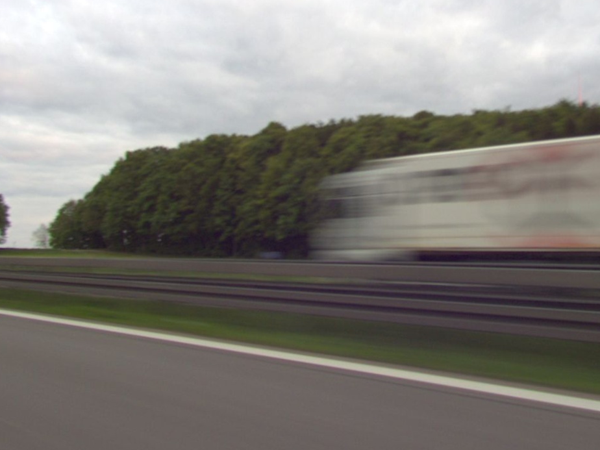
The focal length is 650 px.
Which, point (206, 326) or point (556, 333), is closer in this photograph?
point (556, 333)

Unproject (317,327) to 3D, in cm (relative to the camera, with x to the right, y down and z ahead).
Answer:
(29, 153, 995)

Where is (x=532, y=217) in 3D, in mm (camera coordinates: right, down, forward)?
(5724, -192, 15546)

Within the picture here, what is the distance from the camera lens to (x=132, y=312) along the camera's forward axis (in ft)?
43.5

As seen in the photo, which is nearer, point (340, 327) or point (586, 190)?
point (340, 327)

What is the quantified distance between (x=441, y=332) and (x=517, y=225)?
27.3ft

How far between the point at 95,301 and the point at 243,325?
535cm

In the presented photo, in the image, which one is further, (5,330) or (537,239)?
(537,239)

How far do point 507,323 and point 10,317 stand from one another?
1051cm

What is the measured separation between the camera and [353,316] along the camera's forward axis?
28.0 feet

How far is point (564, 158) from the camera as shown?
15.0 meters

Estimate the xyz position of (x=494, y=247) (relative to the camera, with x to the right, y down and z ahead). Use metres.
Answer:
(5.00, 0.55, 16.26)

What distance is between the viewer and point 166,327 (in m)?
11.1

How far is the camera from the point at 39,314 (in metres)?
14.0

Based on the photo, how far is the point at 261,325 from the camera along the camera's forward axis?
1067 cm

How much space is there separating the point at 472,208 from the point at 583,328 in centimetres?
1049

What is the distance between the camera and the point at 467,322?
738 cm

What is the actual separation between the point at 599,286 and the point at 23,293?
51.0 ft

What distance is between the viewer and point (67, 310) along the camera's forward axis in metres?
14.0

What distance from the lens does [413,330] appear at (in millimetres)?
8830

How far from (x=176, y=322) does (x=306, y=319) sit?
296 centimetres

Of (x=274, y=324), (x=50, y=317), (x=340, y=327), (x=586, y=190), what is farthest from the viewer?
(x=586, y=190)

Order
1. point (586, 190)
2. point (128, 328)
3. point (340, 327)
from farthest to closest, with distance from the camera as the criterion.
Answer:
point (586, 190) → point (128, 328) → point (340, 327)
